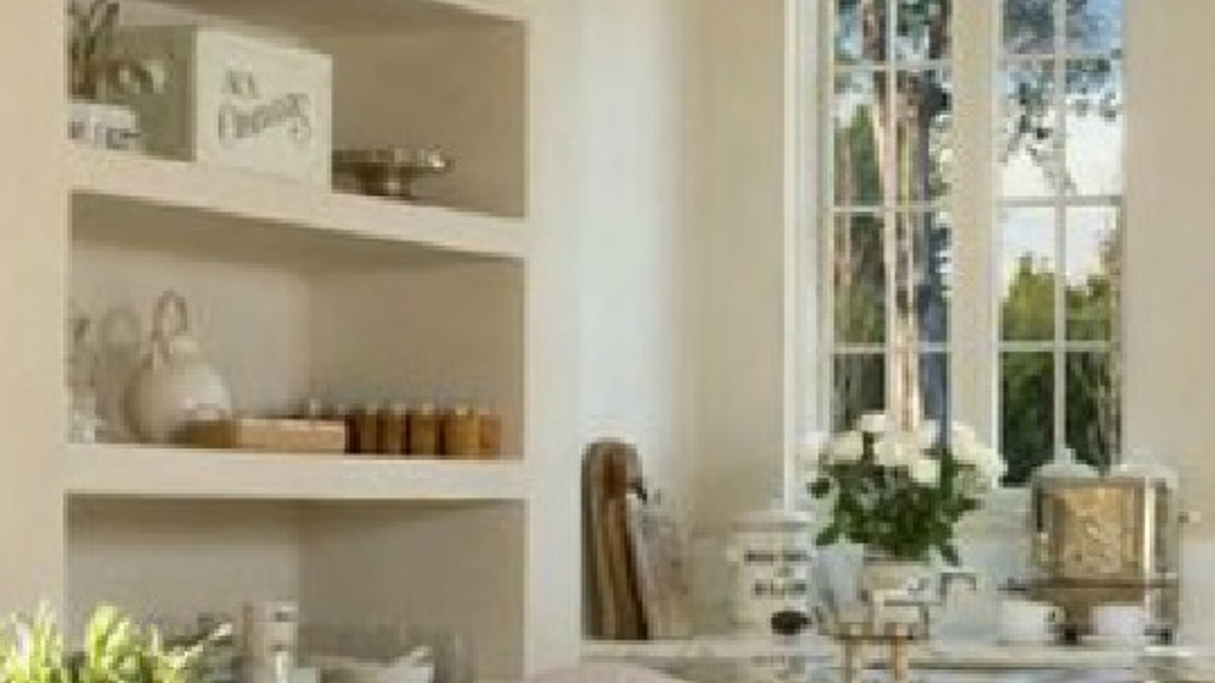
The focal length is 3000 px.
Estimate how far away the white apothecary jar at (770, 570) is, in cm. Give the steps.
Opposite edges: (772, 505), (772, 635)
Real size ≈ 29.0 cm
Size in the image = 635 - 505 = 130 px
Depth = focal length * real size / size in the image = 3000 * 29.0 / 130 = 669.2 cm
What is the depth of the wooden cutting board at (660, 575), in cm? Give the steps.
Opposite edges: (648, 493), (675, 638)
Real size ≈ 32.5 cm
Size in the image = sqrt((675 - 648)^2 + (638 - 493)^2) = 147 px
Depth = focal length * real size / size in the image = 3000 * 32.5 / 147 = 663.3 cm
